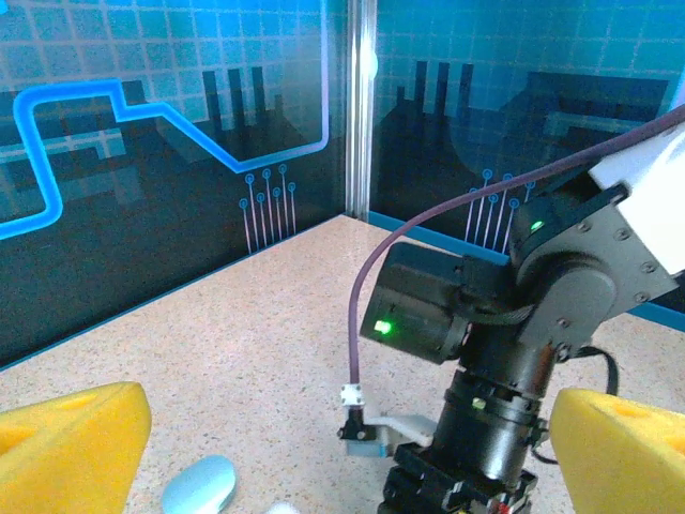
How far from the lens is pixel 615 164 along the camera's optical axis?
0.213m

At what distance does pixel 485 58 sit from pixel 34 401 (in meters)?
0.753

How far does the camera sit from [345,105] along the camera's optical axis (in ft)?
2.671

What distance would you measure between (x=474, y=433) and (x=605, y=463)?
0.634 feet

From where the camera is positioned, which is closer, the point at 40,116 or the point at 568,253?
the point at 568,253

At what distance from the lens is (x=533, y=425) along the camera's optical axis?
251 millimetres

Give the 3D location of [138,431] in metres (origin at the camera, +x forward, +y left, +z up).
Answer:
(0.090, 0.044, -0.038)

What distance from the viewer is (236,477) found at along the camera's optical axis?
0.367 metres

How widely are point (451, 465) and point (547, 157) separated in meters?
0.541

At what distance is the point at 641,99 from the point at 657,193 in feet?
1.531

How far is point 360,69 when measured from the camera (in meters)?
0.775

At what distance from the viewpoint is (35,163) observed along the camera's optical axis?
0.468 metres

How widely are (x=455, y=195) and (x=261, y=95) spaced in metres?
0.383

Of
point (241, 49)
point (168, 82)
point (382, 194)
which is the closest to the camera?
point (168, 82)

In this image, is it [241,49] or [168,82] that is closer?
[168,82]

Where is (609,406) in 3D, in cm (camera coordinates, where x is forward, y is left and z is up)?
(7.6, -4.9, -2.8)

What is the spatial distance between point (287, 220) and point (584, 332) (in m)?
0.641

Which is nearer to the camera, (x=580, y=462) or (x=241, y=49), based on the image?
(x=580, y=462)

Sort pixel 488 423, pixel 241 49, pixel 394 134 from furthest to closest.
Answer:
pixel 394 134
pixel 241 49
pixel 488 423

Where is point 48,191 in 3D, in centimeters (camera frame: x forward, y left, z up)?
(48.6, 34.6, 7.7)

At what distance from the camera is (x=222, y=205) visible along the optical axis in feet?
2.221

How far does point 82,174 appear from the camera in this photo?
1.664ft

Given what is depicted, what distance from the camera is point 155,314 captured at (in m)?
0.574
